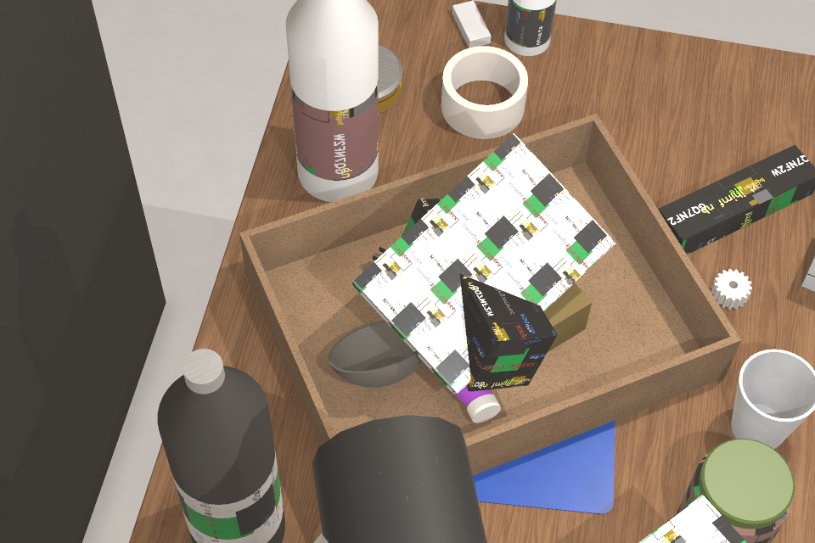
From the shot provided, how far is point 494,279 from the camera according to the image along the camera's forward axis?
1.31m

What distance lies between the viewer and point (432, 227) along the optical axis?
1306 millimetres

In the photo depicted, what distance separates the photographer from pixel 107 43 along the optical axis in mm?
2787

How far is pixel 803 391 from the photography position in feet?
4.33

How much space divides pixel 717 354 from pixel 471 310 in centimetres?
24.6

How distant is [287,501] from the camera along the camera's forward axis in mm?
1315

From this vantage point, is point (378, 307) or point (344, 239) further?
point (344, 239)

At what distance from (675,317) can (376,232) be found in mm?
323

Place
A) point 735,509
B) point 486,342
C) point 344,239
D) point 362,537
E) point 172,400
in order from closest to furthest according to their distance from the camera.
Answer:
1. point 362,537
2. point 172,400
3. point 735,509
4. point 486,342
5. point 344,239

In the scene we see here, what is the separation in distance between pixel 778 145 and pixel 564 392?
1.332 ft

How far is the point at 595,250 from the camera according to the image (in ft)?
4.33

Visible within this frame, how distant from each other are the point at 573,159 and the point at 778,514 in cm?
49.6

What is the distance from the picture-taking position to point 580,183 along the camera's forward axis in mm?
1518

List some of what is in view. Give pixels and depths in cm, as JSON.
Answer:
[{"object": "jar", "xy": [745, 487], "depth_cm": 118.3}]

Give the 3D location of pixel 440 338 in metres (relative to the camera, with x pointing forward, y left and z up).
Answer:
(1.297, -0.030, -0.062)

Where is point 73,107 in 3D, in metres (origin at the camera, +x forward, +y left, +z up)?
(1.829, 0.438, 0.215)

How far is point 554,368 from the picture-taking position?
139.4 centimetres

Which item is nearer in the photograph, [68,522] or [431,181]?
[431,181]
